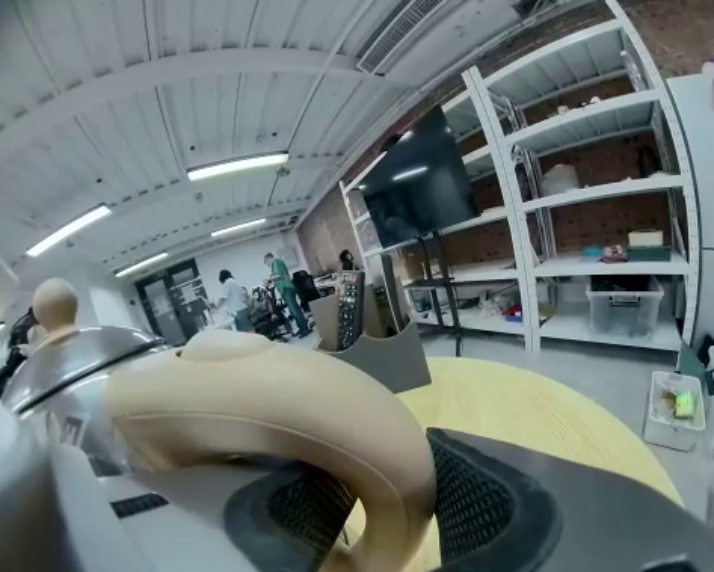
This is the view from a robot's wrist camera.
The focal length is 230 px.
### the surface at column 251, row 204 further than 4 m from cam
Yes.

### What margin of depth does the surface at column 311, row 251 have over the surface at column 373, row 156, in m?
2.93 m.

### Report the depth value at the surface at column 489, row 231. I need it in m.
1.99 m.

